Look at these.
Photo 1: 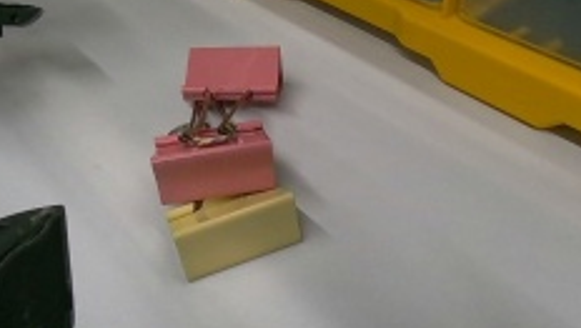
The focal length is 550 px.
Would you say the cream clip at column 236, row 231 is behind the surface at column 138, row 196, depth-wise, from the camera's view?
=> Nope
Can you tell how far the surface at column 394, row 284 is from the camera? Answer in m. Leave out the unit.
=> 0.175
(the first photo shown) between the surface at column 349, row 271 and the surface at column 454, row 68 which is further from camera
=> surface at column 454, row 68
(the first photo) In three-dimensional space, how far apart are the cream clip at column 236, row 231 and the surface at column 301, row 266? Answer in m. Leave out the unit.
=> 0.025
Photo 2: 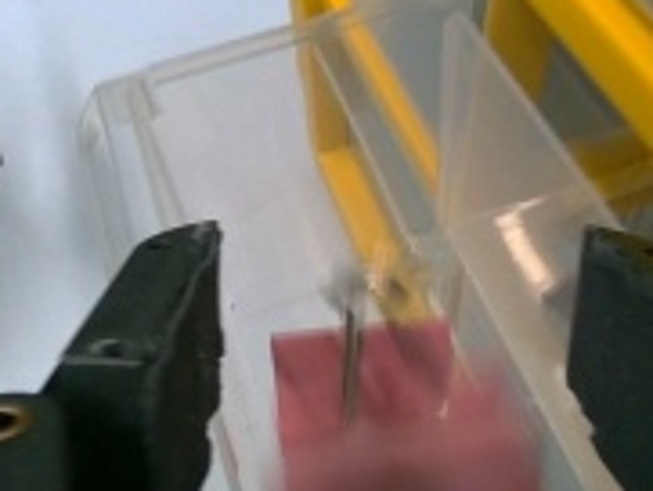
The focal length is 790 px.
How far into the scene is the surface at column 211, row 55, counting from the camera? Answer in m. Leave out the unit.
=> 0.153
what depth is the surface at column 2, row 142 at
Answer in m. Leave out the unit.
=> 0.420
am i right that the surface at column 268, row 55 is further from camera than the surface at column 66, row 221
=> Nope
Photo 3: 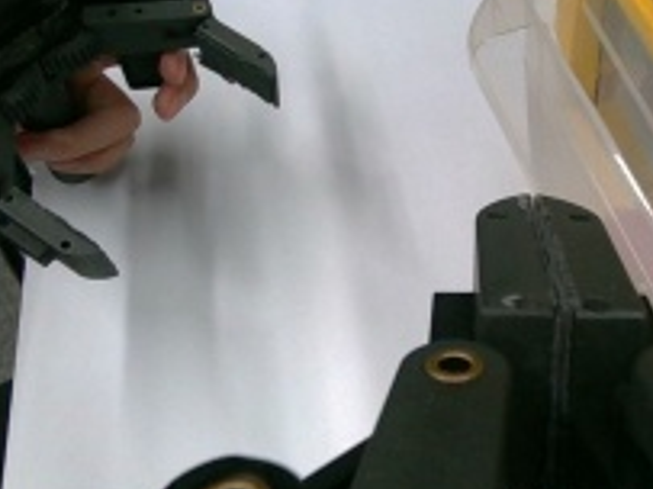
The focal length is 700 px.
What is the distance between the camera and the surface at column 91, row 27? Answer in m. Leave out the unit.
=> 0.290
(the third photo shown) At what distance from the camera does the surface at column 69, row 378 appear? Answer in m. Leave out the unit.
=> 0.342
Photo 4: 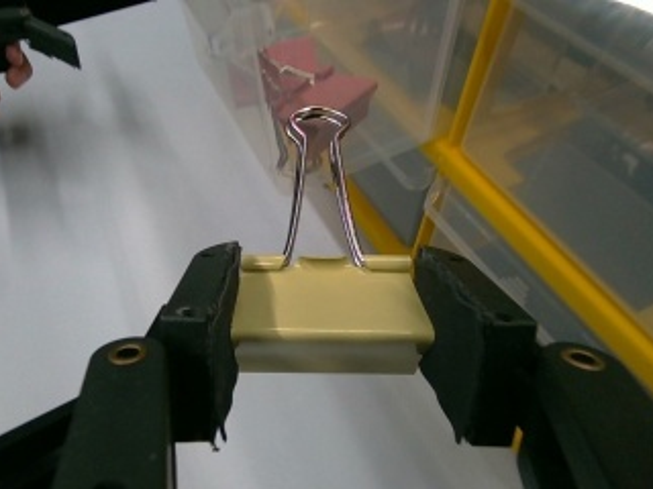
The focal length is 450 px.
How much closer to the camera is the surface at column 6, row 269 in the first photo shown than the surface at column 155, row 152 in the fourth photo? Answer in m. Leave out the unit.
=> 0.300
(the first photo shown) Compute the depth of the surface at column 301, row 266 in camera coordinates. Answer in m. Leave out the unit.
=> 0.183
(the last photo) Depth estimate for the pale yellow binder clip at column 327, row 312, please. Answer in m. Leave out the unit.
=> 0.079
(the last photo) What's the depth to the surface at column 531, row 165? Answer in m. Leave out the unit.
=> 0.163
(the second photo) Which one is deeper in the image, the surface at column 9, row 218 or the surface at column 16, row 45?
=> surface at column 16, row 45
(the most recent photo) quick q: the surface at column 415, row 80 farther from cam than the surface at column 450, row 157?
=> Nope
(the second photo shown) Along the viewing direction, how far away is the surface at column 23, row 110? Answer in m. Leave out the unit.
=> 0.434
